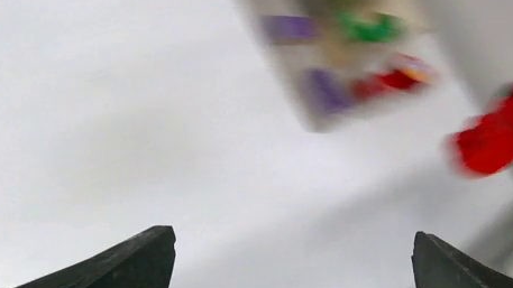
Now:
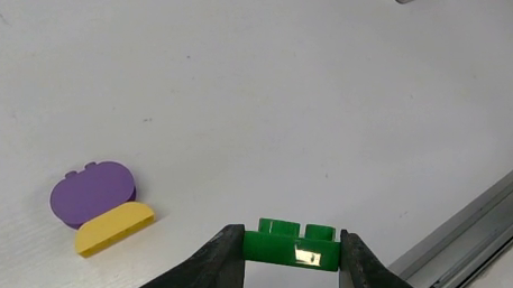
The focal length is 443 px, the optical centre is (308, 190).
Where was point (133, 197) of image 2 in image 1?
out of view
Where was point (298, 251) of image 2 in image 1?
moved
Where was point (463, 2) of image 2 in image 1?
[375, 133]
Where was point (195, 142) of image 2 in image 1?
hidden
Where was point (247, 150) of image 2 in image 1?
hidden
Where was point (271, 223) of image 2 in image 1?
moved
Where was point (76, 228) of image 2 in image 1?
out of view
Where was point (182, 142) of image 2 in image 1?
hidden
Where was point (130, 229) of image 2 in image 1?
out of view
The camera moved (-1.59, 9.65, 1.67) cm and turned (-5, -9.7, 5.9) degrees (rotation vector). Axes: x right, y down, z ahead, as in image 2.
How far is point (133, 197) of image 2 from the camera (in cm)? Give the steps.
Same point in image 1: out of view, so can't triangulate
Estimated depth ≈ 36.0 cm
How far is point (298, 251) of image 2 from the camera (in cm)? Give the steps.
Same point in image 1: it moved, so can't triangulate
Estimated depth ≈ 13.9 cm
